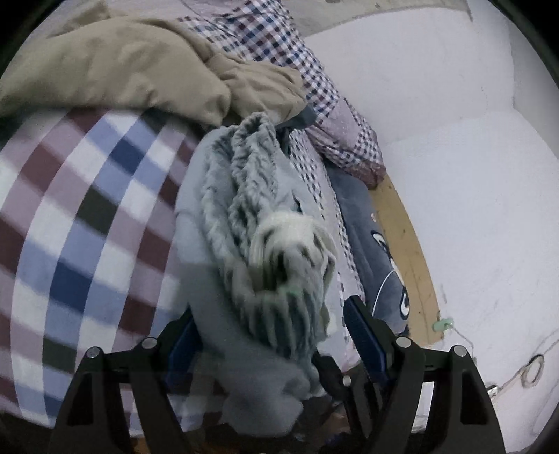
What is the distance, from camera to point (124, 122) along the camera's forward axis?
11.1cm

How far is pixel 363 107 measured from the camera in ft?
4.060

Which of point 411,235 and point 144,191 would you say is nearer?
point 144,191

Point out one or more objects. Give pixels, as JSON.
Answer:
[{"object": "grey garment", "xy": [245, 244]}, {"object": "small-check quilt", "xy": [273, 45]}, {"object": "tan garment", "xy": [115, 70]}]

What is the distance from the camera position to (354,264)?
0.912 meters

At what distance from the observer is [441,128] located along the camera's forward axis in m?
1.279

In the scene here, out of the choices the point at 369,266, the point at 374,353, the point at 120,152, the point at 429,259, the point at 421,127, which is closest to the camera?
the point at 374,353

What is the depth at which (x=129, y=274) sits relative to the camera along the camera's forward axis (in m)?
0.107

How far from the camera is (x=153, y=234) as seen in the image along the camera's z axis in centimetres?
12.7

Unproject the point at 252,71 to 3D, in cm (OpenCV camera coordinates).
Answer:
(-2.9, -22.0, 21.2)

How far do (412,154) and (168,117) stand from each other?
1.790m

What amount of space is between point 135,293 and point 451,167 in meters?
1.838

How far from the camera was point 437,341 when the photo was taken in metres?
0.830

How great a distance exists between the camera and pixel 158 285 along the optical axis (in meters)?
0.123

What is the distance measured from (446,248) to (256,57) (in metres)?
1.393

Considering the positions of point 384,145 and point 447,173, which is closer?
point 447,173

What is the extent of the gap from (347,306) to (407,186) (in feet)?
5.101

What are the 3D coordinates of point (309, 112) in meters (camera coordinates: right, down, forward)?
(0.070, -0.267, 0.383)
